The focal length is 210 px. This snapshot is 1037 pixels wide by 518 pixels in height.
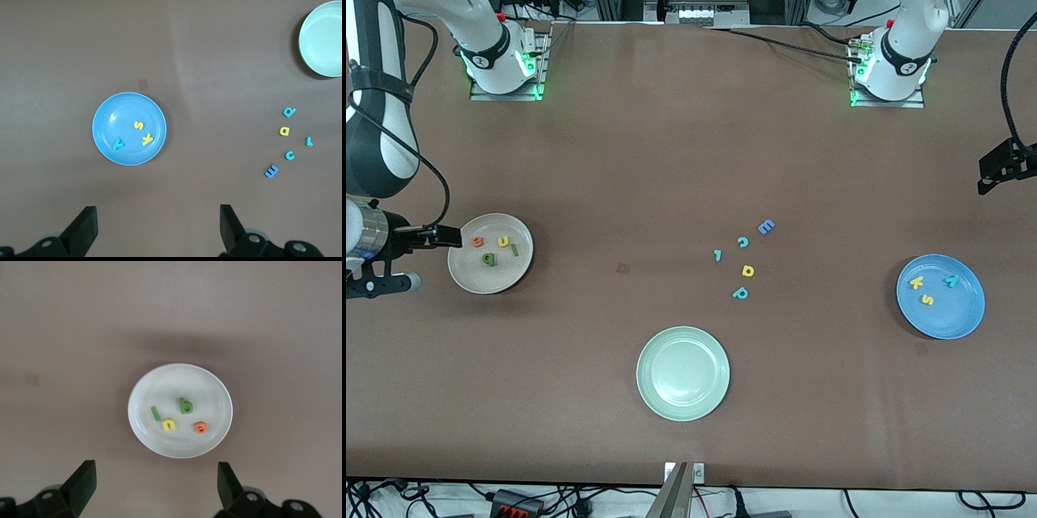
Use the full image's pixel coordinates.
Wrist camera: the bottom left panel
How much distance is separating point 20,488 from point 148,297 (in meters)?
0.569

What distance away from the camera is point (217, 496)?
48.4 cm

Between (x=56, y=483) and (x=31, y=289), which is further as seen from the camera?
(x=56, y=483)

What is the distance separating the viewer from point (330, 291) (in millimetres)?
327

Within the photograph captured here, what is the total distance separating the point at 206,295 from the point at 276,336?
14.0 centimetres

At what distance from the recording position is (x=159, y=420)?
41.8 cm

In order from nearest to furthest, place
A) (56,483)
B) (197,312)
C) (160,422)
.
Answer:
1. (197,312)
2. (160,422)
3. (56,483)

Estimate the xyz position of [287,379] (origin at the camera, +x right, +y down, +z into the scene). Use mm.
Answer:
(213, -20, 380)

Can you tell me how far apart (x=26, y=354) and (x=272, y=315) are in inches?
18.18

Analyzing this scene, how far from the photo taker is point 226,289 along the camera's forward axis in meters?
0.338

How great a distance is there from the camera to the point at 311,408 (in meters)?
0.394

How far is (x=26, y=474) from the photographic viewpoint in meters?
0.508

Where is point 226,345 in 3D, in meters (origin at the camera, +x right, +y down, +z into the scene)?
(0.096, -0.080, 0.368)

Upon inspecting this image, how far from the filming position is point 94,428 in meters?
0.449

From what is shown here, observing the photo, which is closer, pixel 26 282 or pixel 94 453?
pixel 26 282

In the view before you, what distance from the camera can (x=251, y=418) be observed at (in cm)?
41.1

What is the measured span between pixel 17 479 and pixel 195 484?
448 millimetres

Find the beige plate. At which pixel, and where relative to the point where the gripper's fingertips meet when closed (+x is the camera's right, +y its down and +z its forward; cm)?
[176, 384], offset (1.9, -7.1, 23.1)
